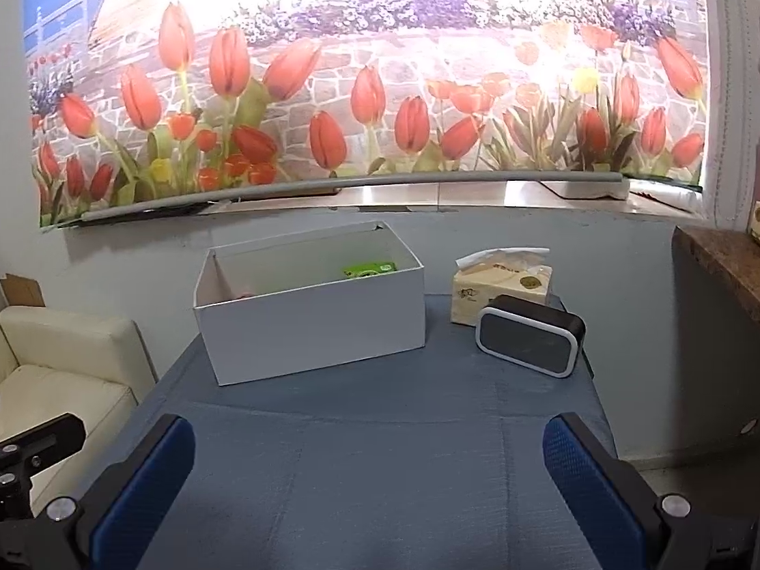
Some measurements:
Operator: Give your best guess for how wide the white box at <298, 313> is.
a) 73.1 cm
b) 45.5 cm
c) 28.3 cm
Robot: c)
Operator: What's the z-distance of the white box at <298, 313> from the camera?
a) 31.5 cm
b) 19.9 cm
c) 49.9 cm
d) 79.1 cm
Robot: c)
